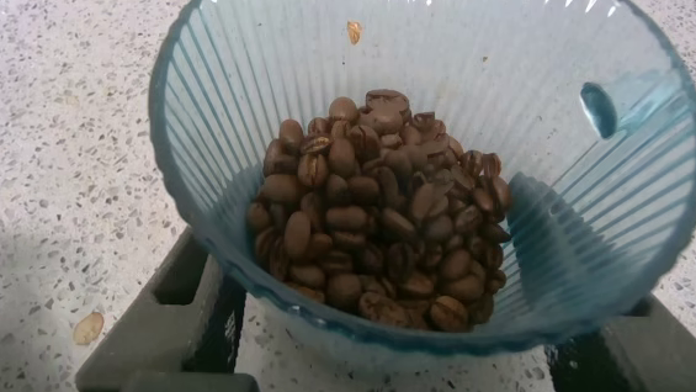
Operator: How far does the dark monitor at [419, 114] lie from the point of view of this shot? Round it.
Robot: I don't see a dark monitor.
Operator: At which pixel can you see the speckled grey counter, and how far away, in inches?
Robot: [47, 163], 7in
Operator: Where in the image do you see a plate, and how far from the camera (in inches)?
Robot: This image doesn't seem to have a plate in it.
